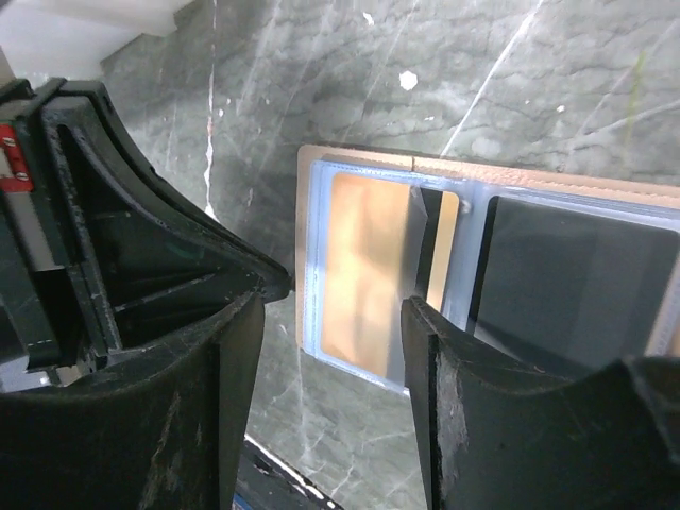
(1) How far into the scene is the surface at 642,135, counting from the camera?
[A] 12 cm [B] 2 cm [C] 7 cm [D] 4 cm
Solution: A
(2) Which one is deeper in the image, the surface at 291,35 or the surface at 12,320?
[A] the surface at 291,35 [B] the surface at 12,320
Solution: A
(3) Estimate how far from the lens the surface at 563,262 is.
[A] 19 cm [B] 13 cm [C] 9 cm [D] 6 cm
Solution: B
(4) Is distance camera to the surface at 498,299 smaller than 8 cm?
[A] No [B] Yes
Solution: A
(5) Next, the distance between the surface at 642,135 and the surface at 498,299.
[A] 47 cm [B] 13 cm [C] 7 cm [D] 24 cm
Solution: C
